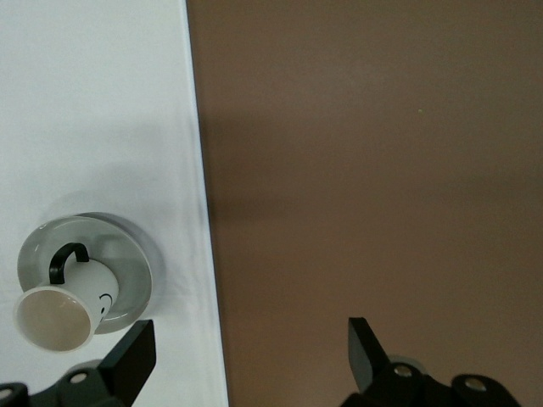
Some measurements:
Along the camera's viewing axis, point 495,274 is 48 cm out.
In this photo, of point 387,14 and the gray plate at 128,259, the one closer to the camera is point 387,14.
Seen from the camera, point 372,378 lies at a depth of 11 cm.
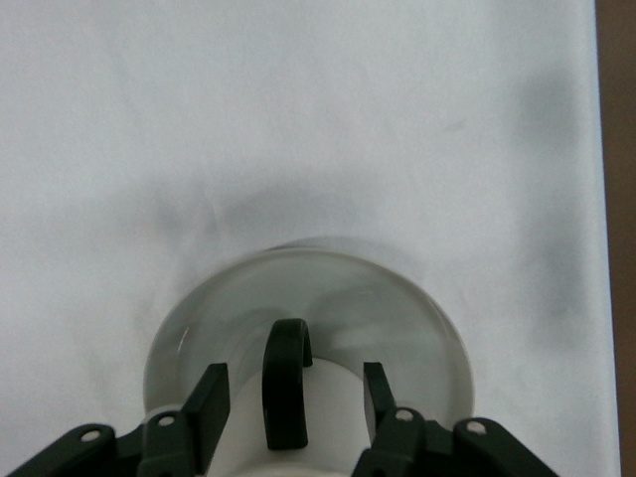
Along the camera's viewing axis, point 233,452 is 15 cm out.
In this photo, of point 445,421 and the dark loop handle at 286,392, the one closer to the camera is the dark loop handle at 286,392.
Seen from the camera, point 168,335 lies at a depth of 22 cm.
